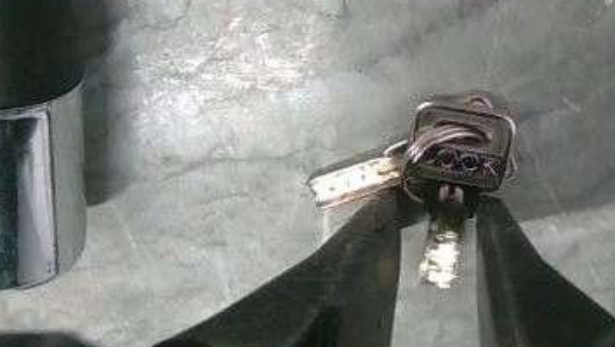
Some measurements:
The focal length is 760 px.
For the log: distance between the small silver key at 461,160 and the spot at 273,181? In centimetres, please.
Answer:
approx. 3.8 centimetres
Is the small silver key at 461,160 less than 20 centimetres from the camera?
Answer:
yes
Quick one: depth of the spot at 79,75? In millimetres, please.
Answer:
approx. 133 millimetres
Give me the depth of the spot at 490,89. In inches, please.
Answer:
approx. 5.3 inches
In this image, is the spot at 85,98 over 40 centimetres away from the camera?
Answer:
no
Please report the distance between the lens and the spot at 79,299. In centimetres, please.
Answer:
approx. 18.0 centimetres
